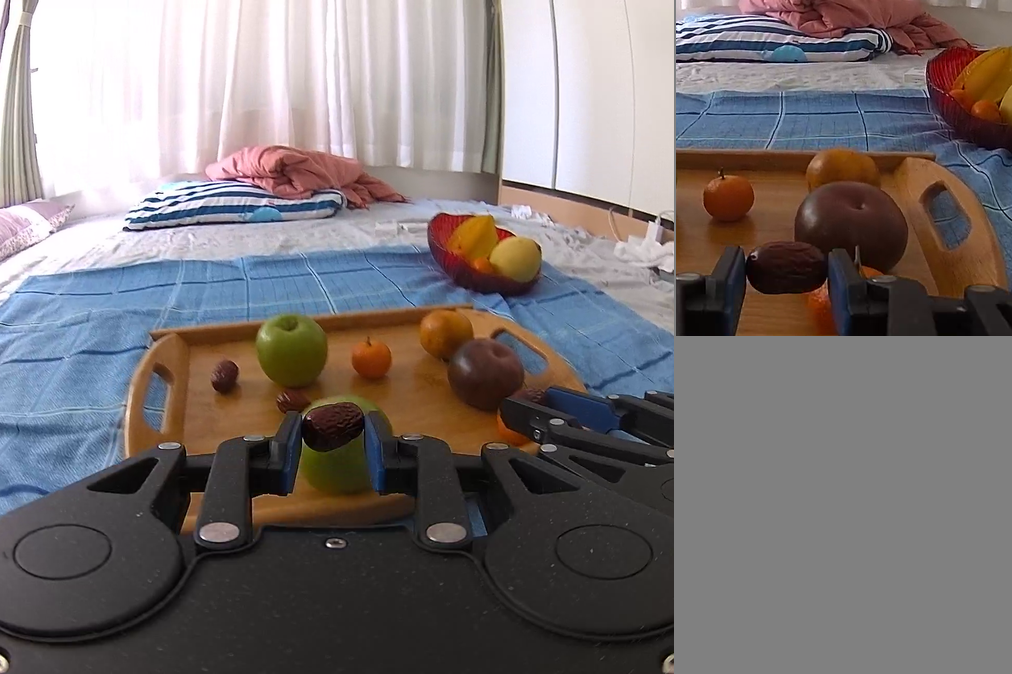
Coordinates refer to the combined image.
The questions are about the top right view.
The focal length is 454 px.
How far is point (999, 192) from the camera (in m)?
0.358
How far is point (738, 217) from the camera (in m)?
0.316
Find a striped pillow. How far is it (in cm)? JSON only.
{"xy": [756, 40], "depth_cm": 118.7}
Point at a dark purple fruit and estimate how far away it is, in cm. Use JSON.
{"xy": [851, 225], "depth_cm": 23.7}
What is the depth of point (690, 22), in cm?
139.0
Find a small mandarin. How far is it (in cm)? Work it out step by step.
Location: (729, 198)
Edge pixels: (711, 217), (746, 179)
Size in pixels = √((746 − 711)² + (217 − 179)²) = 52 px
True size ≈ 3.7 cm
Distance from the camera = focal length × true size / size in pixels = 454 × 3.7 / 52 = 32.3 cm
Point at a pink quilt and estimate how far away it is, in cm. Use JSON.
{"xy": [841, 4], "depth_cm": 118.6}
